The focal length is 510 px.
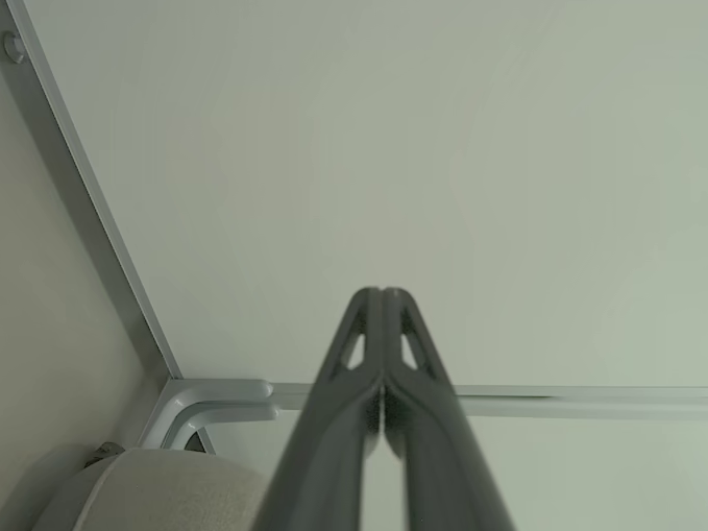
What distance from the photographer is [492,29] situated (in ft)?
1.85

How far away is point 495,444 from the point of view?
84.2cm

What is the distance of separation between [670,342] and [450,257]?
359mm

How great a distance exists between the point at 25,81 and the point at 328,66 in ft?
1.45

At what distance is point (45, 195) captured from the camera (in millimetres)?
748

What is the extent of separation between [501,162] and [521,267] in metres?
0.16

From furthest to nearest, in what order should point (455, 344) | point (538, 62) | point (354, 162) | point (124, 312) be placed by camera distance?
point (124, 312), point (455, 344), point (354, 162), point (538, 62)

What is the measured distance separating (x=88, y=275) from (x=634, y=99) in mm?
809

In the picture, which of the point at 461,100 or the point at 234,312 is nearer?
the point at 461,100

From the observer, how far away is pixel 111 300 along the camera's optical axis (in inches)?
34.35

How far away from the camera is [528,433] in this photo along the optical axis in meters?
0.82

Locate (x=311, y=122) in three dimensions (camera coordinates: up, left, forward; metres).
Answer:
(0.176, 0.051, 0.644)

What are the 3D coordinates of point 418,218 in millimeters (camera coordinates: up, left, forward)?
(63, -89, 691)

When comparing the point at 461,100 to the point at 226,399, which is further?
the point at 226,399

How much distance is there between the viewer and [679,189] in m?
0.61

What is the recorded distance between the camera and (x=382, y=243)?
716mm

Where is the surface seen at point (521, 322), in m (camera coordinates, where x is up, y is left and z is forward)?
(-0.085, -0.254, 0.748)

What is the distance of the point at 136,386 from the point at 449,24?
0.77 meters

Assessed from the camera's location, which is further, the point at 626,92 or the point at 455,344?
the point at 455,344

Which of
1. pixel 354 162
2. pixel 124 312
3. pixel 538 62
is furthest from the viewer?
pixel 124 312

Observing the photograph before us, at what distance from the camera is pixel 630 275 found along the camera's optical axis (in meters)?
0.68

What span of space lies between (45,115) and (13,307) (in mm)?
254

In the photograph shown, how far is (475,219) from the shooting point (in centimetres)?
67.8
